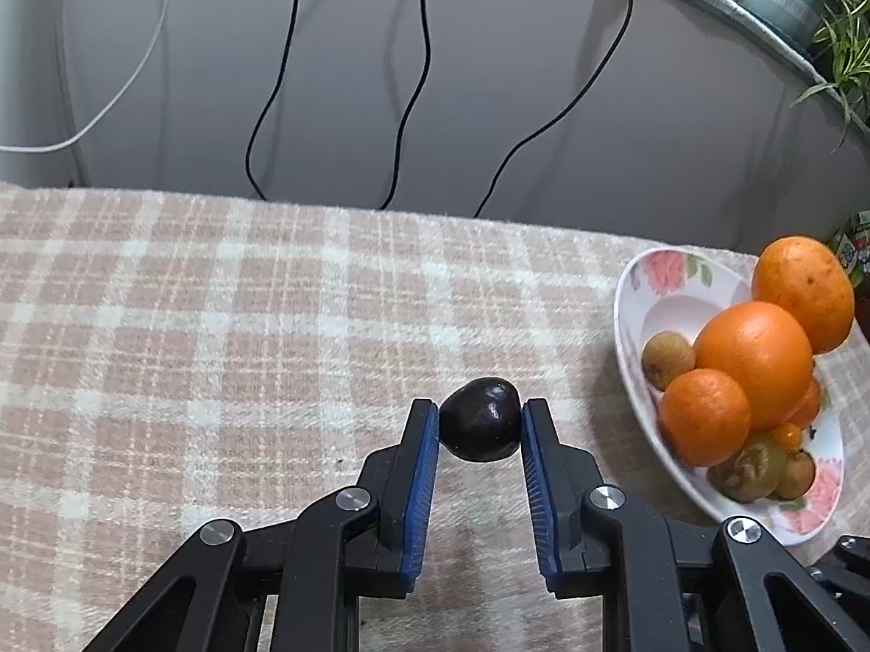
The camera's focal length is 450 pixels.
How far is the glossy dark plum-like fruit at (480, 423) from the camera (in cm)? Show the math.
Actual span ≈ 2.4 cm
Edges: (480, 378), (480, 462)
Span in pixels = 462 - 378 = 84 px
Distance from the camera = focal length · actual span / span in pixels = 450 · 2.4 / 84 = 12.9 cm
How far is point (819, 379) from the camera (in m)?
0.23
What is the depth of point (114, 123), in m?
0.29
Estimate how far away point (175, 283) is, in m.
0.16
